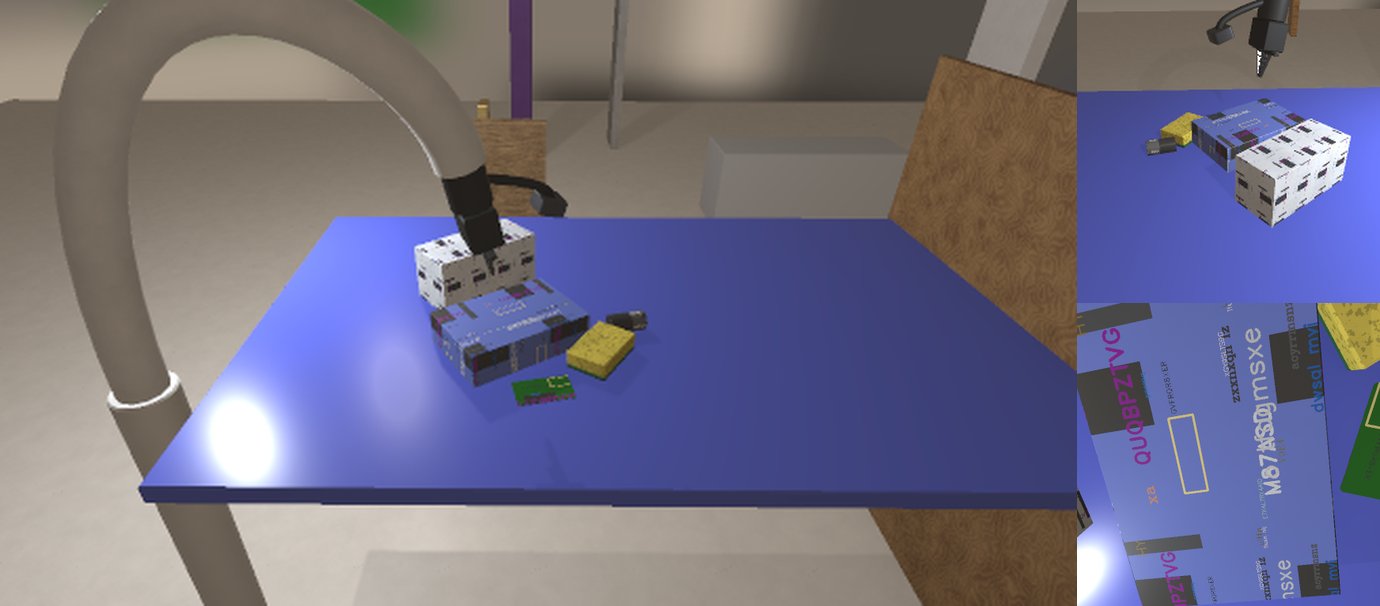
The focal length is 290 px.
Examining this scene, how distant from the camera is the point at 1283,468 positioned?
0.18 meters

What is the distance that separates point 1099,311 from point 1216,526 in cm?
14.4

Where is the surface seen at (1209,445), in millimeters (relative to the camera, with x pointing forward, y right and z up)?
(178, -12, 5)

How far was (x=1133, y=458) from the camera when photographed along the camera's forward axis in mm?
184

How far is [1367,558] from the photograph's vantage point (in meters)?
0.25

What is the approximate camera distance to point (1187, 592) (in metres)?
0.20

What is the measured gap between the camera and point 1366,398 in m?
0.22

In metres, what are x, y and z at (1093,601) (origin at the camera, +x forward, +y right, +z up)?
(0.284, -0.135, -0.148)

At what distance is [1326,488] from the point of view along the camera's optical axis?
0.18m

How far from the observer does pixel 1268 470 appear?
0.585ft

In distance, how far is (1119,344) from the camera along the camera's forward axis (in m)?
0.17

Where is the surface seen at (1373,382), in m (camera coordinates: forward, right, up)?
(0.215, 0.105, 0.052)

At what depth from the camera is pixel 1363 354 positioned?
0.603ft
